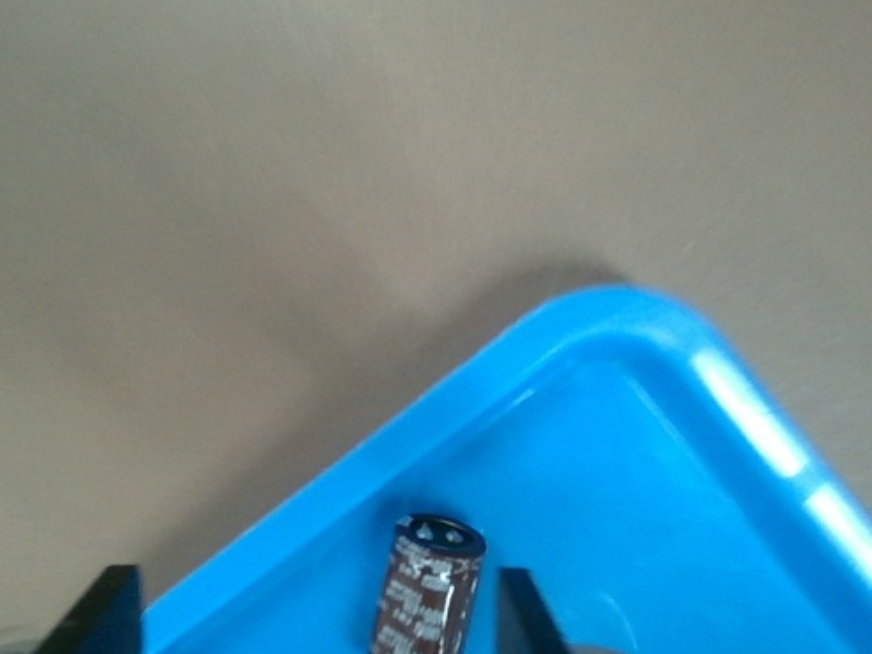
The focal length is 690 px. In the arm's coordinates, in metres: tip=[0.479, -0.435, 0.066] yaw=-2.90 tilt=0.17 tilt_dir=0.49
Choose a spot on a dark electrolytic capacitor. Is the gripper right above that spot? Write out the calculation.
Dark electrolytic capacitor: pixel (436, 553)
Going straight down, the gripper lands at: (361, 516)
Gap right in the image ≈ 0.026 m
Gap up in the image ≈ -0.002 m
Image right, in the arm's axes = (cos(yaw), sin(yaw)) = (cos(-2.90), sin(-2.90)) = (-0.971, -0.239)
Image up, in the arm's axes = (-sin(yaw), cos(yaw)) = (0.239, -0.971)
Move = gap right * image right + gap up * image up = 0.026 * (-0.971, -0.239) + (-0.002) * (0.239, -0.971) = (-0.026, -0.004) m
Target = tip + move = (0.479, -0.435) + (-0.026, -0.004) = (0.453, -0.439) m
Length of the move = sqrt((-0.026)^2 + (-0.004)^2) = 0.026 m
Lined up (within 0.02 m)? 0.026 >= 0.02, so no
